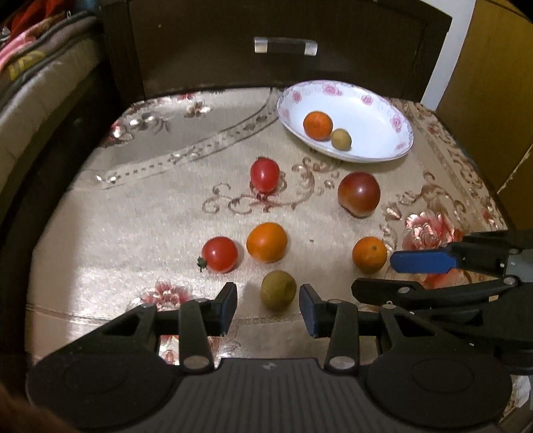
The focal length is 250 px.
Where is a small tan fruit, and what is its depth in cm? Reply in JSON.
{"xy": [341, 139], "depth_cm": 26.2}
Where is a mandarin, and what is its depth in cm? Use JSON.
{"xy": [370, 254], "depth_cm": 19.5}
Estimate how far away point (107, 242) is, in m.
0.203
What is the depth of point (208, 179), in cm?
25.5
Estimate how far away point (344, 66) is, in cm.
32.0
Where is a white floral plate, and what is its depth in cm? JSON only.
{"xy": [393, 110], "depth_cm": 30.0}
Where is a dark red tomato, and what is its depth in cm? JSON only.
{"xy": [359, 194], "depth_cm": 21.4}
